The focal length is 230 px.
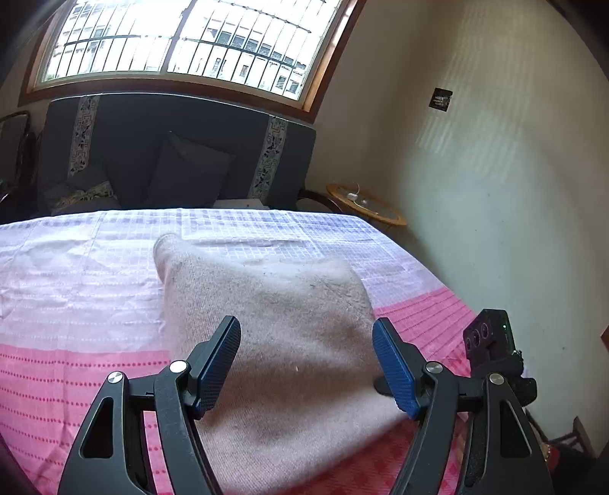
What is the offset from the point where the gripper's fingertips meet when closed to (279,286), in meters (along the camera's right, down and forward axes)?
(-0.025, -0.006, 0.095)

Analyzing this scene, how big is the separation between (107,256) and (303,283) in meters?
0.274

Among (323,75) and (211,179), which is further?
(323,75)

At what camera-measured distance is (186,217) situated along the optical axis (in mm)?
390

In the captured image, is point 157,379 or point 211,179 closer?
point 157,379

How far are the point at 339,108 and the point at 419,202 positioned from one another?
907 millimetres

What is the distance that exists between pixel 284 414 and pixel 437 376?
0.125m

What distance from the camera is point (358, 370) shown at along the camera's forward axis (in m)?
0.203

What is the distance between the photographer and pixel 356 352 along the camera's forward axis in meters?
0.216

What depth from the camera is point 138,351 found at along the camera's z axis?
0.556 feet

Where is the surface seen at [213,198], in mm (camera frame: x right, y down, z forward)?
(-444, -282, 1045)

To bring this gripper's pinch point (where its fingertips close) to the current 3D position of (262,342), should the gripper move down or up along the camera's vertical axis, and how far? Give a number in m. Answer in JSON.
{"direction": "down", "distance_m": 0.031}

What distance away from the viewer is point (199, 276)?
190 mm

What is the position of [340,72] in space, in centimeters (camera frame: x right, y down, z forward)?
(25.0, -129.3, 124.3)

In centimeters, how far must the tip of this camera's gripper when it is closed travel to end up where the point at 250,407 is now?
8.1

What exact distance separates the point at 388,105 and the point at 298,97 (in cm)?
78.9

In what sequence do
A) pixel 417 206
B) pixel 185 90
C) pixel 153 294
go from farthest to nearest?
1. pixel 417 206
2. pixel 185 90
3. pixel 153 294

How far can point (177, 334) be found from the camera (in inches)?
5.99

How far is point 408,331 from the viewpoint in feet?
1.111

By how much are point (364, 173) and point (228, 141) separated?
4.076 feet

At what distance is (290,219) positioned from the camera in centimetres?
53.7

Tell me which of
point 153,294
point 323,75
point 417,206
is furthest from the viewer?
point 417,206

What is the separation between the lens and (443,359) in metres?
0.303

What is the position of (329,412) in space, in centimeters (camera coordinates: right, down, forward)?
(2.0, 12.6, 15.8)

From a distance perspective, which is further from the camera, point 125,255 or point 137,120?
point 137,120

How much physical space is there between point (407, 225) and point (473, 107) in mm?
1094

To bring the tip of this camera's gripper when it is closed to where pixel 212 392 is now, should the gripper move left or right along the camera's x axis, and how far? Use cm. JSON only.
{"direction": "left", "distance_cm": 3.5}
